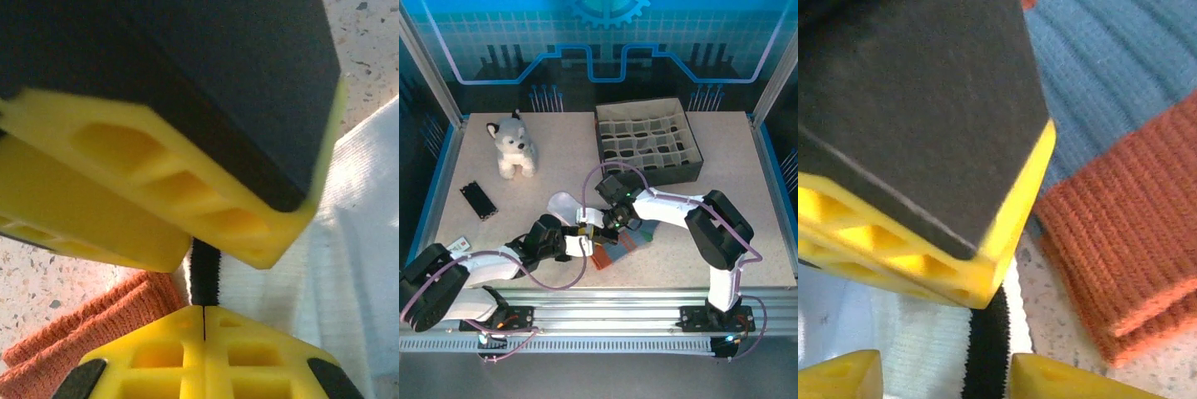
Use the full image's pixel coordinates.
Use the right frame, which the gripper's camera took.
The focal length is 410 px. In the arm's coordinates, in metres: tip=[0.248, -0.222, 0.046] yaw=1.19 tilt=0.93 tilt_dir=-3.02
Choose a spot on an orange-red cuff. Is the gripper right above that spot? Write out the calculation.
Orange-red cuff: at (1170, 216)
Where the gripper would land: (967, 374)
Error right in the picture ≈ 0.049 m
Error up in the picture ≈ 0.036 m
Picture right, in the arm's axes = (cos(yaw), sin(yaw)) = (cos(1.19), sin(1.19)) = (0.372, 0.928)
Picture up, in the arm's axes = (-sin(yaw), cos(yaw)) = (-0.928, 0.372)
Move = error right * picture right + error up * picture up = 0.049 * (0.372, 0.928) + 0.036 * (-0.928, 0.372) = (-0.015, 0.059) m
Goal = tip + move = (0.248, -0.222) + (-0.015, 0.059) = (0.233, -0.163) m
Length of the move = sqrt((-0.015)^2 + 0.059^2) = 0.061 m
Lined up (within 0.02 m)? 0.061 >= 0.02, so no
